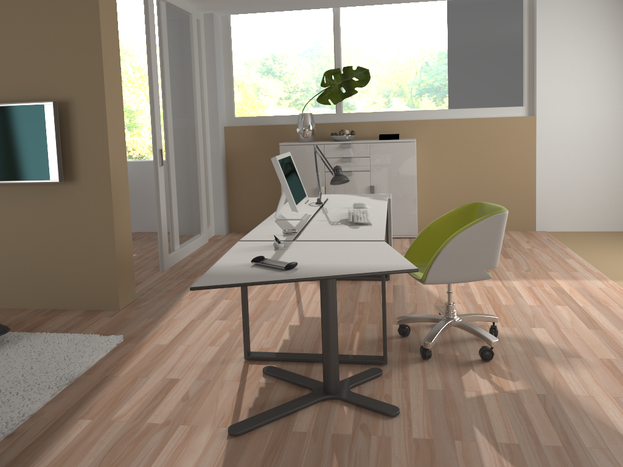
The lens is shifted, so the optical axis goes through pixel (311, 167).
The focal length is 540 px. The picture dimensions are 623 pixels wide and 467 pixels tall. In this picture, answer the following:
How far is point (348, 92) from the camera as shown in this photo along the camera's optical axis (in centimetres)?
599

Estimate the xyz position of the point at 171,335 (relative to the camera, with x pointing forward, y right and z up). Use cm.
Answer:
(344, -90, -108)

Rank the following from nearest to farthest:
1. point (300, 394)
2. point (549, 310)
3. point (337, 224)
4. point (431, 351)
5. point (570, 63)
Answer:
1. point (300, 394)
2. point (431, 351)
3. point (337, 224)
4. point (549, 310)
5. point (570, 63)

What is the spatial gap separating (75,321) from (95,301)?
0.25m

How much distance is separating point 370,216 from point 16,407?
2.22 m

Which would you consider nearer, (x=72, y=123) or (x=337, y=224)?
(x=337, y=224)

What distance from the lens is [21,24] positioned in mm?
3842

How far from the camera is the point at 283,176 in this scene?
3368 millimetres

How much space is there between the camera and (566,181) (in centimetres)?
598

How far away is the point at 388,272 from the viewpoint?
7.47 ft

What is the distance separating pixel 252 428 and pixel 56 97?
8.98ft

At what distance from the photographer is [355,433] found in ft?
7.54

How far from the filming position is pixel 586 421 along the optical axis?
2.32 meters

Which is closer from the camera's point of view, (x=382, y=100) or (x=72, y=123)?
(x=72, y=123)

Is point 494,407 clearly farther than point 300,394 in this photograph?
No

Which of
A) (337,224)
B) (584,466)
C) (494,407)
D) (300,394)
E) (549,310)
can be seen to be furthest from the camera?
(549,310)

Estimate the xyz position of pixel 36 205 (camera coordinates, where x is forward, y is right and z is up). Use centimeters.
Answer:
(395, -203, -28)

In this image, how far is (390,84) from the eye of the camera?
6.28 m

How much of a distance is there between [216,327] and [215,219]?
118 inches

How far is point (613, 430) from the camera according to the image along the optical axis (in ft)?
7.39

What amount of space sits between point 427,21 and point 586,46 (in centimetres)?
173

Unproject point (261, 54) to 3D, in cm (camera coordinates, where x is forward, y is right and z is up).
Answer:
(648, -60, 137)

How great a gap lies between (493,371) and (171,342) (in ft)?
6.21
